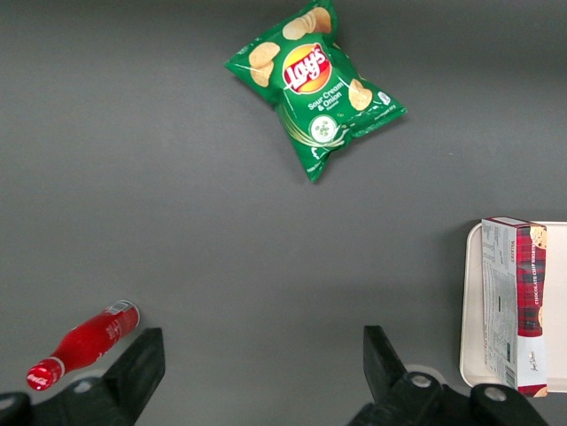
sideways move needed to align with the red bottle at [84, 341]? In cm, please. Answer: 23.4 centimeters left.
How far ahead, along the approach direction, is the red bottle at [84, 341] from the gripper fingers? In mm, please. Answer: Roughly 237 millimeters.
